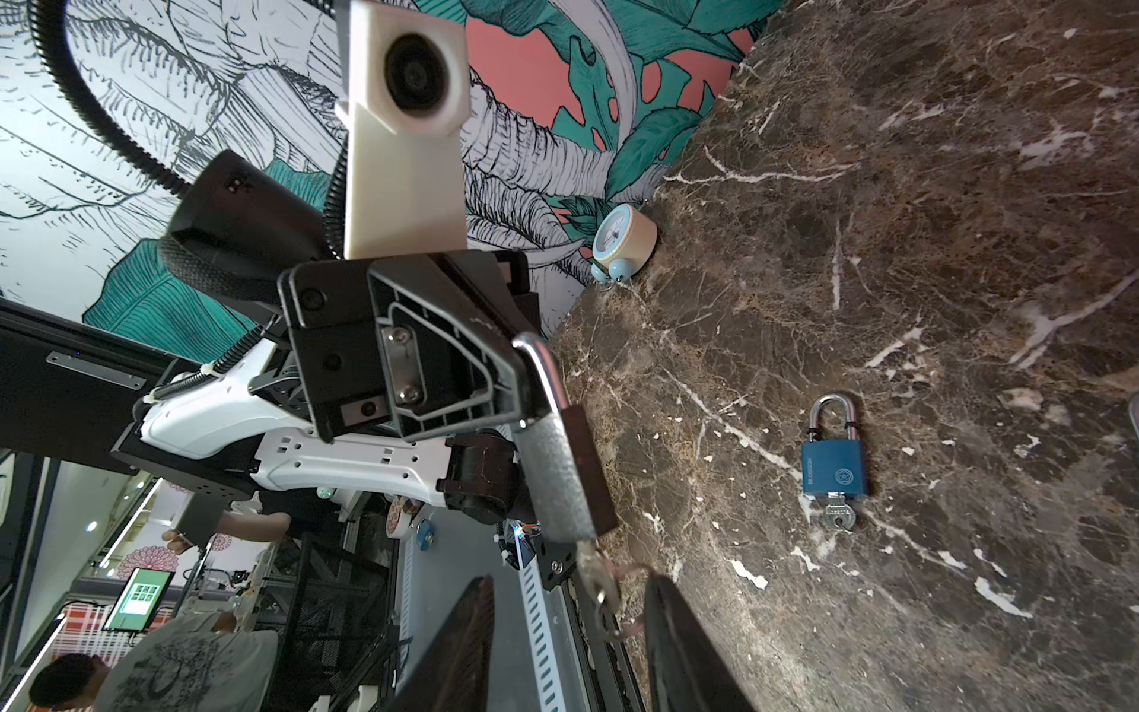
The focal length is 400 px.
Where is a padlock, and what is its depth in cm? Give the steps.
Location: (832, 458)
Edge pixels: (822, 396), (840, 528)
Size in the image = √((840 − 822)² + (528 − 396)²) = 133 px
True size ≈ 9.0 cm
Depth = focal length × true size / size in the image = 400 × 9.0 / 133 = 27.1 cm
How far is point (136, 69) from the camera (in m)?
0.445
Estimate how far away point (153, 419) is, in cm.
33.6
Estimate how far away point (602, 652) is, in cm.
38.0
